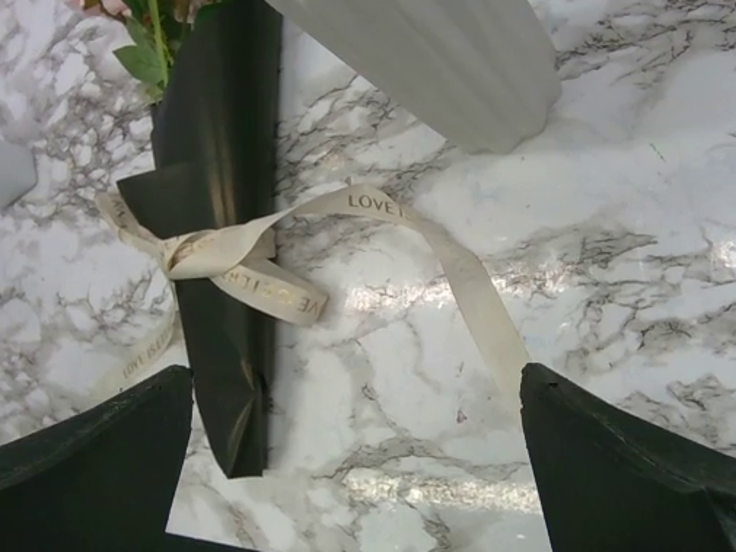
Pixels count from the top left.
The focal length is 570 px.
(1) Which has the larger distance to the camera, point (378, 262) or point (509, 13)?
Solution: point (378, 262)
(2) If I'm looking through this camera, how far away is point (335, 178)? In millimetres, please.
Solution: 425 millimeters
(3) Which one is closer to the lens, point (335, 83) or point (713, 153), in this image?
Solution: point (713, 153)
